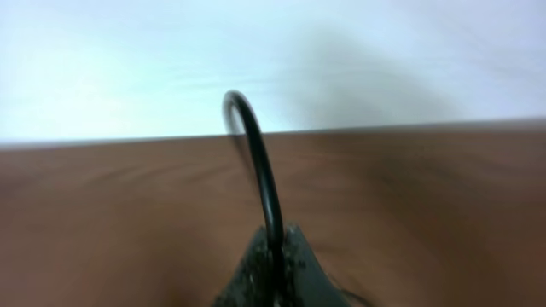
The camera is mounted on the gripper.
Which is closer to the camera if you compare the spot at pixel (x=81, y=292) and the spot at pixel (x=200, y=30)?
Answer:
spot at pixel (x=200, y=30)
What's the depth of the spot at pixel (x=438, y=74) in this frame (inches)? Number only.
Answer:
14.3
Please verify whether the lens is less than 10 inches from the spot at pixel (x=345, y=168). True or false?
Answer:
False
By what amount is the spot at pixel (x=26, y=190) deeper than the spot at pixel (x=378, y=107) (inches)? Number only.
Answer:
6.6
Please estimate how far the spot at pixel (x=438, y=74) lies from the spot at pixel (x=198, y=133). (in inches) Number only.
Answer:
17.2
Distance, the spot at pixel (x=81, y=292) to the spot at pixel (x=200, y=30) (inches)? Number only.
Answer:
18.5
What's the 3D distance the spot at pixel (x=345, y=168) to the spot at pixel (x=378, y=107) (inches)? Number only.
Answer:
4.7
